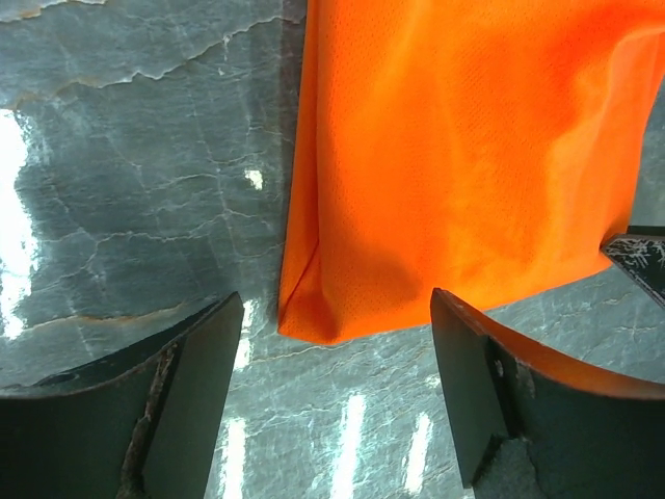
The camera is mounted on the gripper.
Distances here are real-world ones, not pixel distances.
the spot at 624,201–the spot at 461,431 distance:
190 millimetres
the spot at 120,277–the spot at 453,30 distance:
145 millimetres
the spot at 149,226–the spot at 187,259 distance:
17 millimetres
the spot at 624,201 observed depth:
228 millimetres
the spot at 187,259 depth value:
140 millimetres
